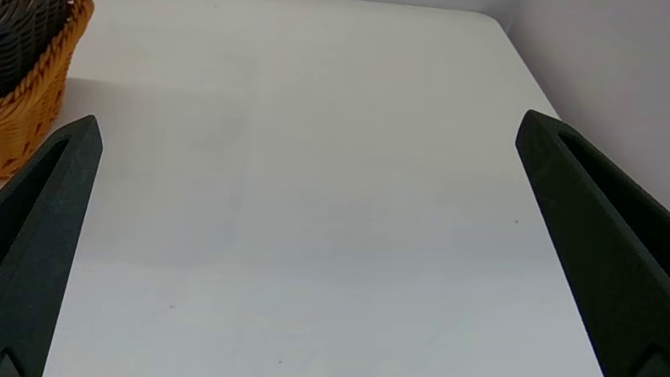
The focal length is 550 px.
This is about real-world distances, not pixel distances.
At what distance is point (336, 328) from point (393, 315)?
1.47 inches

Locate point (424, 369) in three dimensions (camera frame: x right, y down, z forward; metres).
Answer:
(0.048, 0.100, 0.318)

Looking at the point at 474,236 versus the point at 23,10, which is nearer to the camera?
the point at 23,10

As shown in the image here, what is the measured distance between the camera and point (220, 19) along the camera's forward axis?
1.921ft

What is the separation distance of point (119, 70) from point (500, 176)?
34.9cm

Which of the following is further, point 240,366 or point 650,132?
point 650,132

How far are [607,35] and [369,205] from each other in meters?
0.286

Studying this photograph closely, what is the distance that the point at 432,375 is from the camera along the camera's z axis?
1.036ft

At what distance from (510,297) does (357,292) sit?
0.320ft

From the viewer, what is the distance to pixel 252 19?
595mm

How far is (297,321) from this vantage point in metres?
0.325

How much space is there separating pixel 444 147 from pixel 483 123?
58 mm

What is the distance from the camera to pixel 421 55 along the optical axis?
22.98 inches

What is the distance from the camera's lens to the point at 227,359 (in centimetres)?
30.0

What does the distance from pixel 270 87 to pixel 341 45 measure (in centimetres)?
11.7

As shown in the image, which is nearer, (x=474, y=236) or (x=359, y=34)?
(x=474, y=236)

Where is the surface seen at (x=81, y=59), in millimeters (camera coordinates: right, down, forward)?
(-244, -124, 489)

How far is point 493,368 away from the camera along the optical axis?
0.326m

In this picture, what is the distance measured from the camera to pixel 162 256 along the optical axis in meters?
0.341

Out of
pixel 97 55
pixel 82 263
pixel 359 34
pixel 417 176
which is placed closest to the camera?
pixel 82 263

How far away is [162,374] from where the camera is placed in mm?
286

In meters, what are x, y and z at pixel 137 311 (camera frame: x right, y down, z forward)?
(-0.116, 0.072, 0.311)

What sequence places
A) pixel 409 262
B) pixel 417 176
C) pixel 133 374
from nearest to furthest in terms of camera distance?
pixel 133 374 < pixel 409 262 < pixel 417 176
